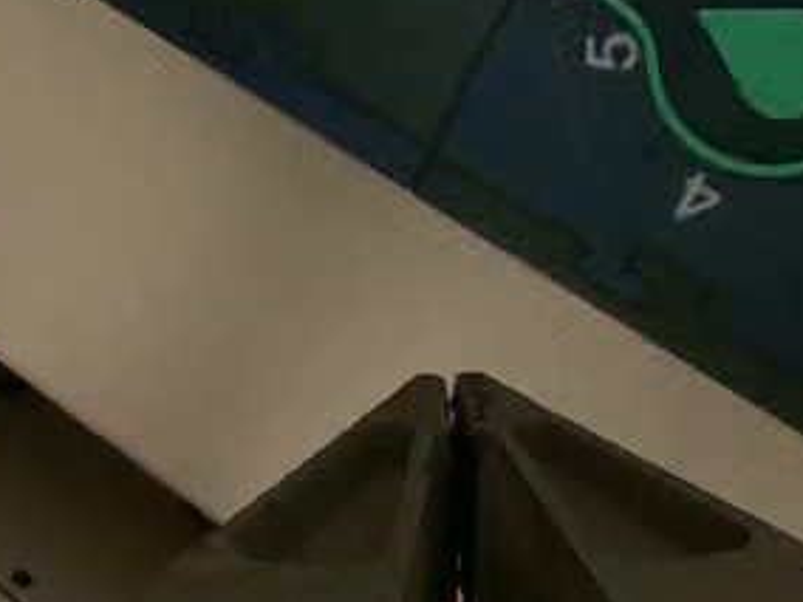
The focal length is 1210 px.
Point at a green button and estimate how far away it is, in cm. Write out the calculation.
Position in the image: (778, 46)
Endpoints: (773, 9), (773, 117)
Apparent size = 117 - 9 = 108 px
True size ≈ 1.8 cm
Distance = focal length · true size / apparent size = 1210 · 1.8 / 108 = 20.2 cm
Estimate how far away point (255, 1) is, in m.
0.26
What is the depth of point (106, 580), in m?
0.56
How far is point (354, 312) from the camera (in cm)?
35.4
